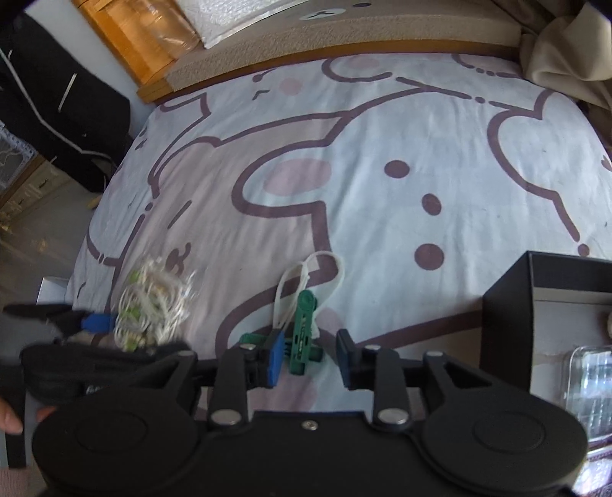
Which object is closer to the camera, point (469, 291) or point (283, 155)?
point (469, 291)

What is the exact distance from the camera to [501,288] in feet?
0.418

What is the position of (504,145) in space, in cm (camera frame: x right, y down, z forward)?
(17.5, -10.8, 19.7)

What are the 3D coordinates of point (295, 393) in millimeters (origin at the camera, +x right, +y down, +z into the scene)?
(-10, 80, 164)

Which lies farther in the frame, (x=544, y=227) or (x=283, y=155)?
(x=283, y=155)

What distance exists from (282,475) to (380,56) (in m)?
0.413

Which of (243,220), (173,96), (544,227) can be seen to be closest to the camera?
(544,227)

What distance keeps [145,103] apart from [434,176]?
0.515 meters

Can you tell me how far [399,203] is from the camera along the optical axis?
0.658 feet

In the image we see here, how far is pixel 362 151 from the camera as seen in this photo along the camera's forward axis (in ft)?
0.756

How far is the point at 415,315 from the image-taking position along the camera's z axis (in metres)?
0.166

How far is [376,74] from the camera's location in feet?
0.905

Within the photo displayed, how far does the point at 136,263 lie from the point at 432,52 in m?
0.442

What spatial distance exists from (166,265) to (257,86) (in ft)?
0.889

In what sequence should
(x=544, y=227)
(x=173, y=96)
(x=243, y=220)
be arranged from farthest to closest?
(x=173, y=96)
(x=243, y=220)
(x=544, y=227)

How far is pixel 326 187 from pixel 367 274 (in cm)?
8.3

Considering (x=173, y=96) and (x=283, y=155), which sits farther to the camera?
(x=173, y=96)

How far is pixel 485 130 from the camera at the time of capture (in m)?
0.208

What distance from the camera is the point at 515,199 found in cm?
17.6

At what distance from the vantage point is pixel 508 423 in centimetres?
4.5

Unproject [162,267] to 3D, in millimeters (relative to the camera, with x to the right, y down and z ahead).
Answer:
(-137, 2, 236)

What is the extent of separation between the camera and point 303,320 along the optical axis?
0.169 meters

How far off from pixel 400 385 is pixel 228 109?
1.236 feet
